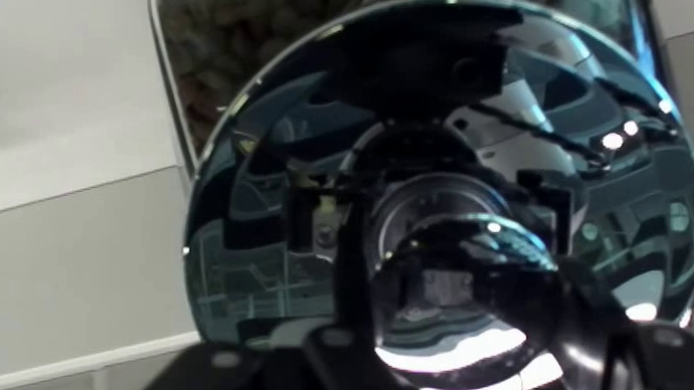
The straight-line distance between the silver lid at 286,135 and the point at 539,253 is 6.1 centimetres.
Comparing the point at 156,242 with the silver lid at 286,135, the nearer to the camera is the silver lid at 286,135.
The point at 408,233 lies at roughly 16.3 centimetres from the camera.
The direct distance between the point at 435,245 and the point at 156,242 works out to 28.7 centimetres.
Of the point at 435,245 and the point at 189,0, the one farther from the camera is the point at 189,0.
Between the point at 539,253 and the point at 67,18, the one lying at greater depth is the point at 67,18.
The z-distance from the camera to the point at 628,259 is 17.9 centimetres.
